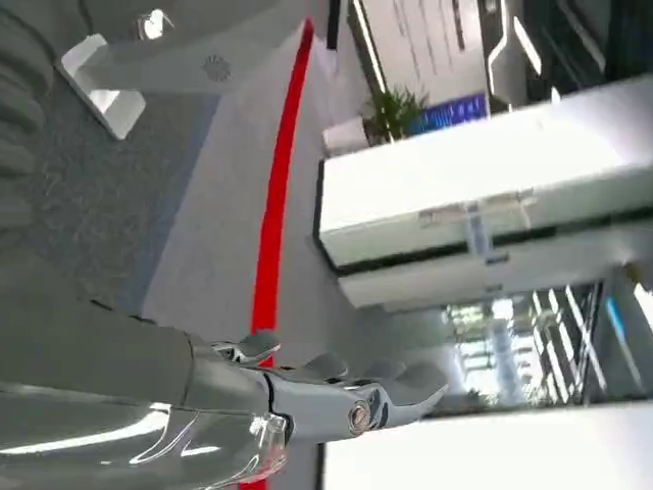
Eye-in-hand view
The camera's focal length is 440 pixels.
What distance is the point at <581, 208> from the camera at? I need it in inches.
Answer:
Roughly 122.6 inches from the viewpoint.
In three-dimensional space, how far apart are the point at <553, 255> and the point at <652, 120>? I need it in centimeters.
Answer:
Just about 115.6 centimeters.
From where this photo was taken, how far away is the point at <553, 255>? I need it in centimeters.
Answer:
Estimated at 352.4 centimeters.
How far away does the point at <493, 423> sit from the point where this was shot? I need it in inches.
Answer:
About 103.6 inches from the camera.
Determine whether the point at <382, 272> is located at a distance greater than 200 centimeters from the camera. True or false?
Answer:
true
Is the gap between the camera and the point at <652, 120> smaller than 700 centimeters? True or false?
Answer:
true
